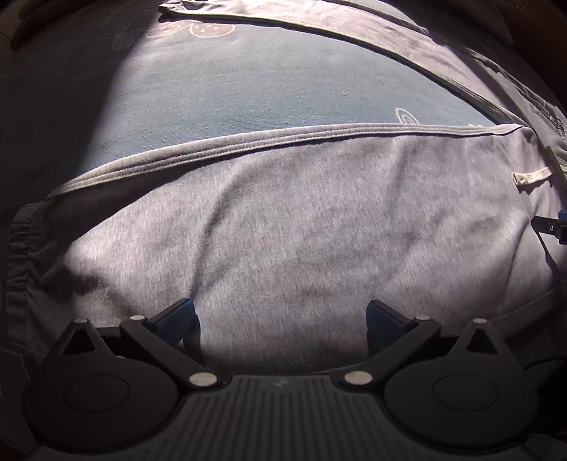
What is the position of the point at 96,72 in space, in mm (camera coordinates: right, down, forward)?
(-237, -212, 226)

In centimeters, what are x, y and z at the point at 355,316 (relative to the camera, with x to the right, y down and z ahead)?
(4.5, 4.8, 15.4)

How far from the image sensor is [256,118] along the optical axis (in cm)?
20.3

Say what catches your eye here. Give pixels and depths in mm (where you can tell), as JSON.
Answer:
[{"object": "gathered elastic cuff", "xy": [21, 248]}, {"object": "blue-grey textured bed cover", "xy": [265, 78], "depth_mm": 227}]

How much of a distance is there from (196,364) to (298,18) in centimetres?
43.7

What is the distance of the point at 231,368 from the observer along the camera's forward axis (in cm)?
13.7

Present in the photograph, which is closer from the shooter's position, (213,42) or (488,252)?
(488,252)

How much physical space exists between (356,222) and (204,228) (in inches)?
3.95

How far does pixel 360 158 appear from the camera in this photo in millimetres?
194

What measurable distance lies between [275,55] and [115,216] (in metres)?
0.23

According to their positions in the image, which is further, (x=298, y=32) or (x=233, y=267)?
(x=298, y=32)

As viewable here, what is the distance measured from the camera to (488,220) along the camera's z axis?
19.2cm

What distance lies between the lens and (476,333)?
0.07 metres

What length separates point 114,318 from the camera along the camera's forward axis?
5.34 inches

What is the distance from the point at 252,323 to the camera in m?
0.15

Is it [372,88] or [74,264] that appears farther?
[372,88]

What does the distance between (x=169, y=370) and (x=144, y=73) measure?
0.987 feet

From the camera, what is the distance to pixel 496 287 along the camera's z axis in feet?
0.56
